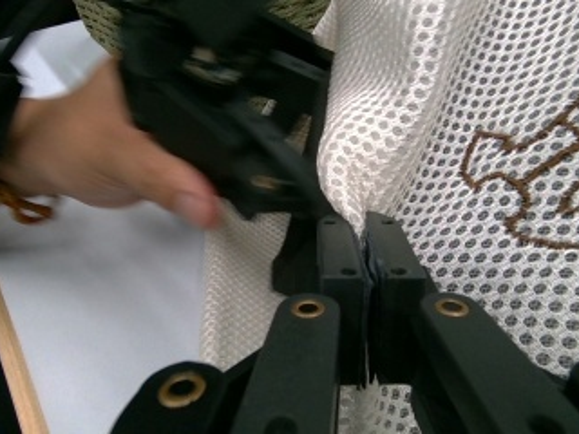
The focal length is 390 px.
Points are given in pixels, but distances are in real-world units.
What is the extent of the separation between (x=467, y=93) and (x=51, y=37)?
465 mm

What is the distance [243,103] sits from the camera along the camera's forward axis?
0.148 metres

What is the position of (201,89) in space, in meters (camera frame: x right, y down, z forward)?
(-0.031, -0.046, 0.144)

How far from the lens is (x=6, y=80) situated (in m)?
0.169

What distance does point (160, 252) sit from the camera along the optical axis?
0.867 ft

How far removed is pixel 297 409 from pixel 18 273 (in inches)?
10.63

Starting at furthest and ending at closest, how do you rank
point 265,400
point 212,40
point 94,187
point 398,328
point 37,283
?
1. point 37,283
2. point 94,187
3. point 212,40
4. point 398,328
5. point 265,400

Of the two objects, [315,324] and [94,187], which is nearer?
[315,324]

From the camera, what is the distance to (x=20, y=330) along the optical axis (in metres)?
0.236

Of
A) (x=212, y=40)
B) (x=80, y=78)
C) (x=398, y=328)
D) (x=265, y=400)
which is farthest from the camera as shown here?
(x=80, y=78)

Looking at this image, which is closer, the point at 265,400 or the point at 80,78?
the point at 265,400

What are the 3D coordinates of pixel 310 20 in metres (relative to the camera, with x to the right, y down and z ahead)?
(0.017, -0.152, 0.303)

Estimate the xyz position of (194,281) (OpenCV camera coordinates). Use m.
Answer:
(-0.058, 0.040, 0.249)

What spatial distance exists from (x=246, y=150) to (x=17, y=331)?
18.8cm

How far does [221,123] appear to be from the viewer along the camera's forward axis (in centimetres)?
14.2

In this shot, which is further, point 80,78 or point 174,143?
point 80,78

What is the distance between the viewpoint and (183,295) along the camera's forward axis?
0.799ft

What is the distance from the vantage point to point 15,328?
237 mm

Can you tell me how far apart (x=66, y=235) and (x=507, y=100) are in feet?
0.900

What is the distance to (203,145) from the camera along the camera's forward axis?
0.145 metres

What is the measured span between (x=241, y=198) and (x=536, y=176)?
10.4 centimetres

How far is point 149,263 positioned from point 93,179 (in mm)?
94

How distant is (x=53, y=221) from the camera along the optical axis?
28.5 centimetres
